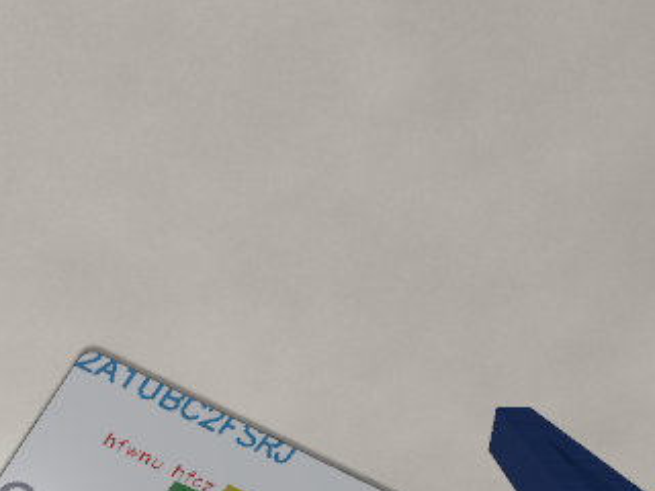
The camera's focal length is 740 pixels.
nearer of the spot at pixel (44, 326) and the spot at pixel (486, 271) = spot at pixel (44, 326)
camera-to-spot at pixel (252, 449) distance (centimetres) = 17.0
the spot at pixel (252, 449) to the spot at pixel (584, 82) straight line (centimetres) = 9.9
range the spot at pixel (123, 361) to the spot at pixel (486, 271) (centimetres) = 7.6
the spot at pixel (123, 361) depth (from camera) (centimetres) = 15.3
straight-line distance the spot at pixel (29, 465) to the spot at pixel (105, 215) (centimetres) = 6.2
